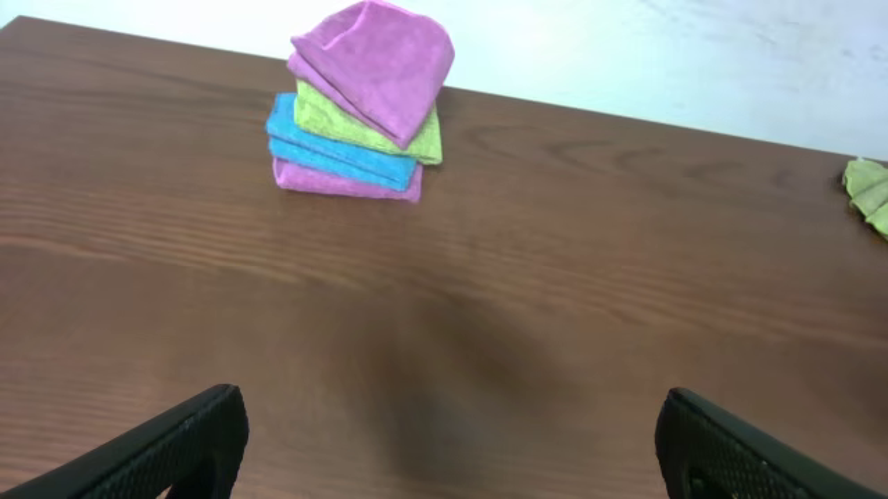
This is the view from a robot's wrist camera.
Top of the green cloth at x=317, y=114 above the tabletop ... 8.7 centimetres
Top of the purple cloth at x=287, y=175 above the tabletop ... 3.4 centimetres
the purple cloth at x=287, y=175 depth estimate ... 44.7 centimetres
